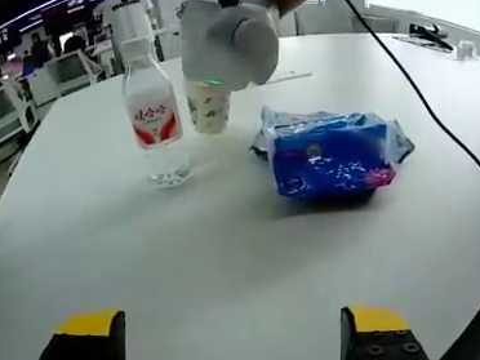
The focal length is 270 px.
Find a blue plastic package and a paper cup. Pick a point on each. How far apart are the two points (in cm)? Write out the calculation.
Blue plastic package: at (323, 155), depth ~ 27.6 cm
Paper cup: at (208, 101), depth ~ 33.7 cm
Difference in the image plane ~ 14.9 cm
Depth difference = 33.7 - 27.6 = 6.1 cm
Straight-line distance = sqrt(difference in the image plane**2 + depth difference**2) = sqrt(14.9**2 + 6.1**2) = 16.1 cm
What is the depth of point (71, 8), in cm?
214.9
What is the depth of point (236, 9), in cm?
15.3
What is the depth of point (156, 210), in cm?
29.6
